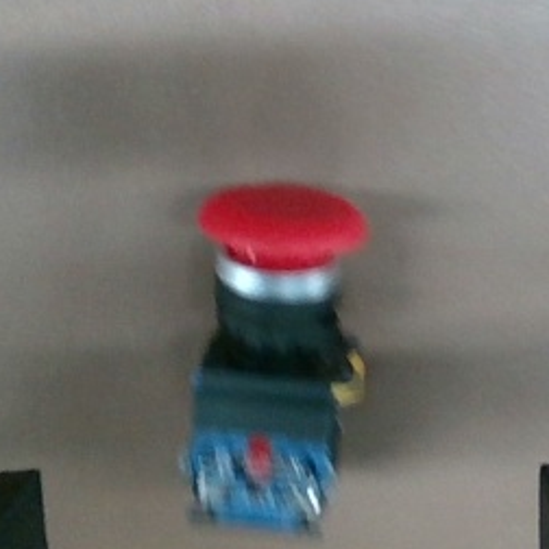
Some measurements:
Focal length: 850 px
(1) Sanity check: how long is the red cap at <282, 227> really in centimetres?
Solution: About 3.7 centimetres
